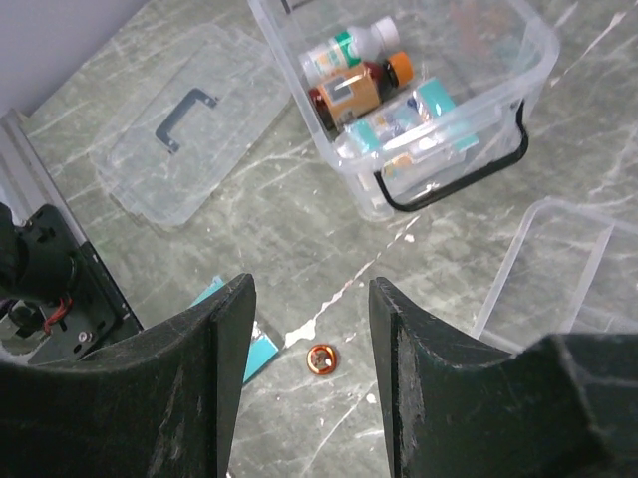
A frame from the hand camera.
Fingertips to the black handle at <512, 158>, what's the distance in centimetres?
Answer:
20.0 cm
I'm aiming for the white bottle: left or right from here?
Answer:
right
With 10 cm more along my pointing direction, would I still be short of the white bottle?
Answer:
yes
